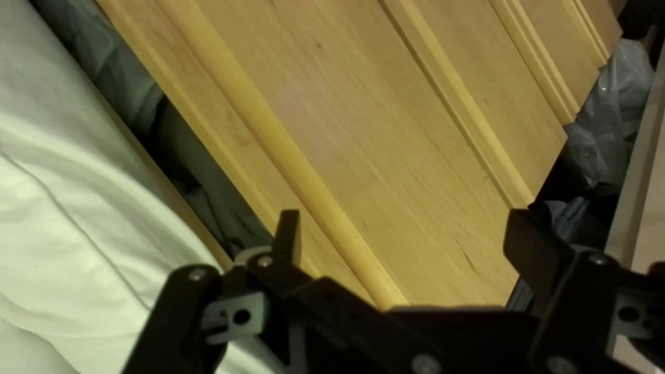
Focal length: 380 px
For point (615, 130) versus point (93, 287), closer to the camera is point (93, 287).
For point (215, 157) versus point (446, 178), closer to the camera is point (215, 157).
For point (15, 303) versus point (225, 238), closer to the camera is point (15, 303).
Measured from the camera, point (443, 316) is 9 cm away.
